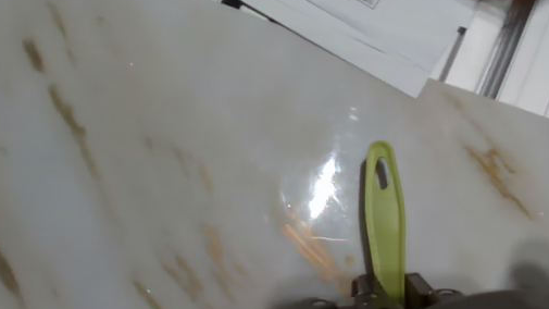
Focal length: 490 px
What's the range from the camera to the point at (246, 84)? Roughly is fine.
25 cm
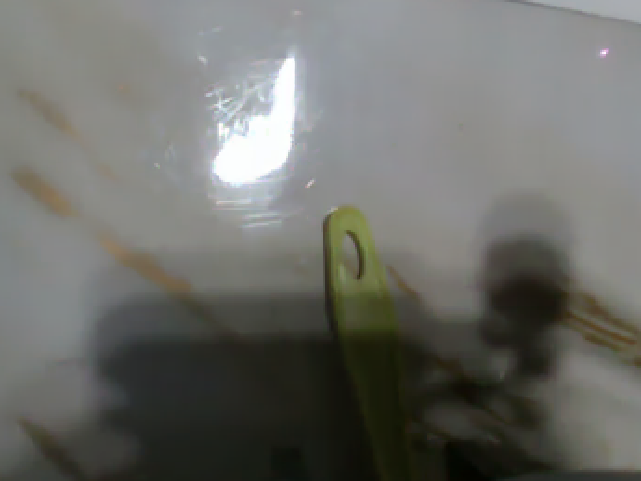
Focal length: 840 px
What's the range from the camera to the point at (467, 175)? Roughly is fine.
25 cm
